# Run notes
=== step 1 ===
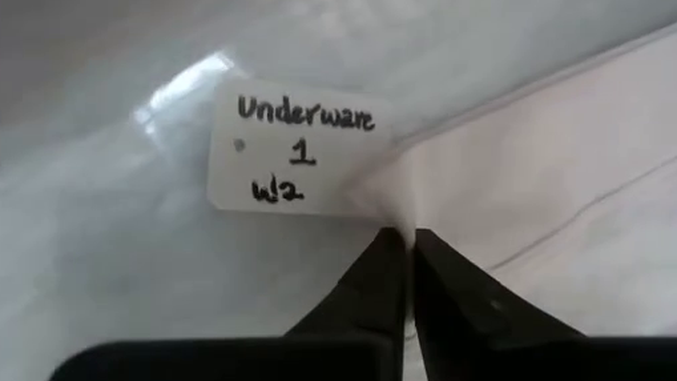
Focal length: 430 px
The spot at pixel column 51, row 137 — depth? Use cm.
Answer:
roughly 11.3 centimetres
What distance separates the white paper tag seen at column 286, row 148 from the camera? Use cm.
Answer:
roughly 12.9 centimetres
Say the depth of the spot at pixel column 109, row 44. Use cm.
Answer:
roughly 11.3 centimetres
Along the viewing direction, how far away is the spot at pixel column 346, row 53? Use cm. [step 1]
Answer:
roughly 12.7 centimetres
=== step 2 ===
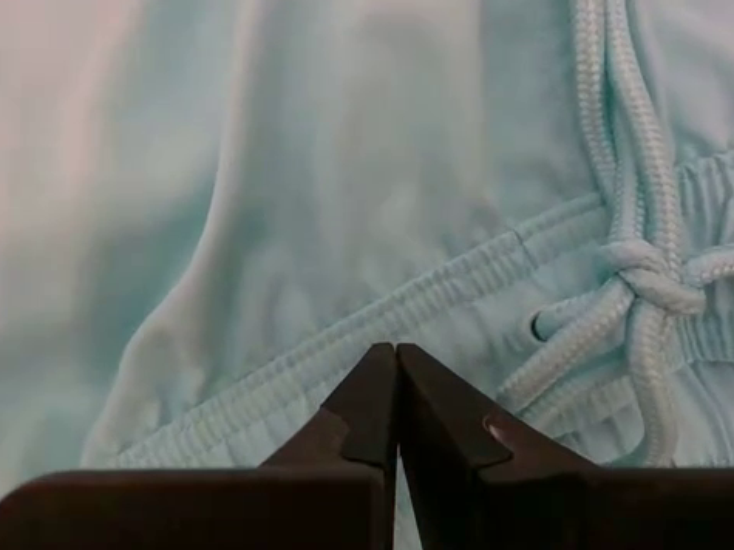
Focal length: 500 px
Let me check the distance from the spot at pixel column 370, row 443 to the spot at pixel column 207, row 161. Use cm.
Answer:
roughly 8.3 centimetres
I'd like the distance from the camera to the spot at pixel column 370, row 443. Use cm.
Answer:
roughly 6.4 centimetres
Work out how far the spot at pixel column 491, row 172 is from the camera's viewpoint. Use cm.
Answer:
roughly 11.9 centimetres
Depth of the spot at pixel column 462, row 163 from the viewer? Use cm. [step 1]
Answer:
roughly 13.9 centimetres
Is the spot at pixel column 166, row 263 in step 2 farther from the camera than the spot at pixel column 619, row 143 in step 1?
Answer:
no
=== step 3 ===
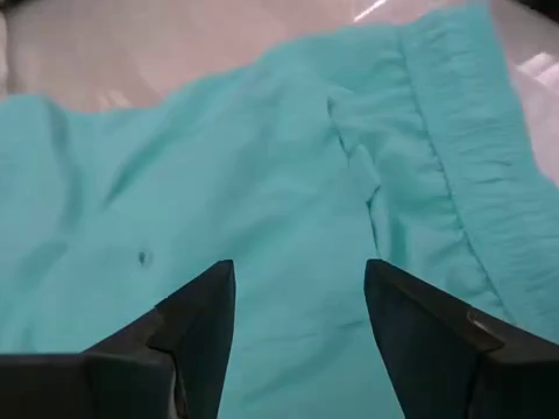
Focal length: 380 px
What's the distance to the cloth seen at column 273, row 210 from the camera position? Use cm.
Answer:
roughly 24.8 centimetres
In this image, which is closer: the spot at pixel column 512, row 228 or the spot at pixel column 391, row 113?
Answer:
the spot at pixel column 512, row 228
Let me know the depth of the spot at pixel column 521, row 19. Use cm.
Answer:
roughly 27.8 centimetres
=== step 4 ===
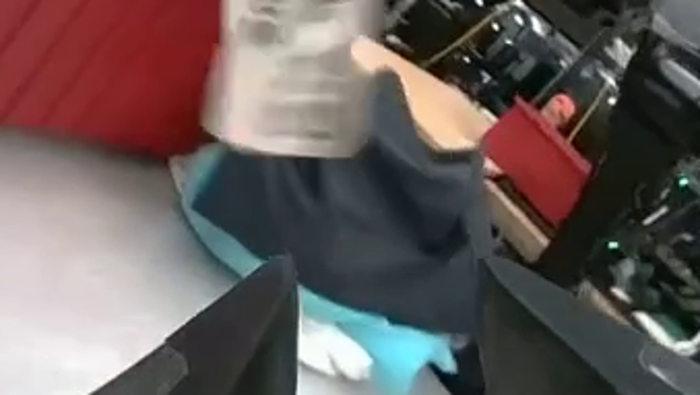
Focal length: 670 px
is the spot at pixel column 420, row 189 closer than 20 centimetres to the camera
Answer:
no
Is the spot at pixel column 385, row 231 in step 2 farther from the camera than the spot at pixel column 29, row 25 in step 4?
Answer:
no
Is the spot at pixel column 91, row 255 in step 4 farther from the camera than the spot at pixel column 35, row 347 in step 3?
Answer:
yes
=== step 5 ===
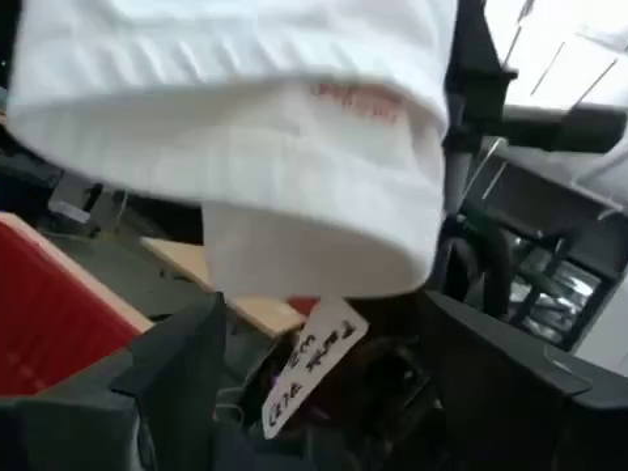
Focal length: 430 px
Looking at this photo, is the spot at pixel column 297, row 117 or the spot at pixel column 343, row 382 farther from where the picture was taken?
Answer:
the spot at pixel column 343, row 382
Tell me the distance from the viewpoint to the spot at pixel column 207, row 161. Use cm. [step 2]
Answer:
roughly 11.9 centimetres
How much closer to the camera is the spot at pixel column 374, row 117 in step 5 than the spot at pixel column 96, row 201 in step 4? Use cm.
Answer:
39.7 centimetres
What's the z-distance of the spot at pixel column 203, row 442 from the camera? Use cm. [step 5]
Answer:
roughly 8.2 centimetres
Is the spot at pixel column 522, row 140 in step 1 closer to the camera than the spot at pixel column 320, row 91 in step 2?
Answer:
no
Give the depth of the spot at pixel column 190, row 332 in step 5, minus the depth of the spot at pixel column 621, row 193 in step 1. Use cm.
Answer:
-7.0 centimetres
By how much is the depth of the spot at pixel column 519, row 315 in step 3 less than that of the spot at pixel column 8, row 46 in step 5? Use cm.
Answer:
238.1 centimetres
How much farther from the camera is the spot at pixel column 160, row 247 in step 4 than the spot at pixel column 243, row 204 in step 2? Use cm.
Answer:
41.5 centimetres
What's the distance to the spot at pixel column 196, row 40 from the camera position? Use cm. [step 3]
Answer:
roughly 37.1 centimetres
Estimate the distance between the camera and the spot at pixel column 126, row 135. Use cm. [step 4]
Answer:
roughly 57.8 centimetres
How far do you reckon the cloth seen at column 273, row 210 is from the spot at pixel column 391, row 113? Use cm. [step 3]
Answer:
roughly 10.7 centimetres
